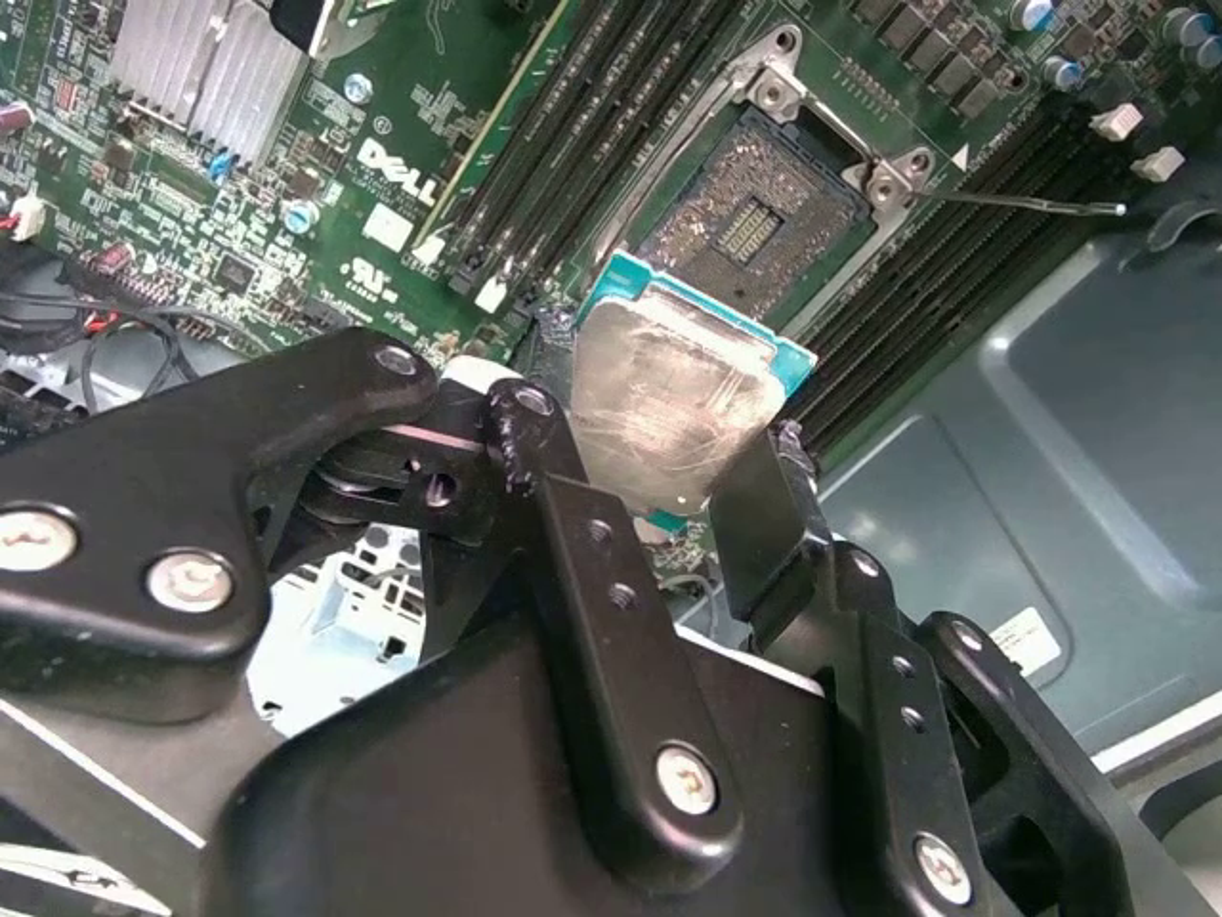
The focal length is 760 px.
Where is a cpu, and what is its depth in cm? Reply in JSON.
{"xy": [673, 390], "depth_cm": 14.4}
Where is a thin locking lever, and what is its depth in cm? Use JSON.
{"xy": [1032, 199], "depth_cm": 23.4}
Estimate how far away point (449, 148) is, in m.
0.231
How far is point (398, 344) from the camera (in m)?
0.108
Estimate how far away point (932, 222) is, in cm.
23.9
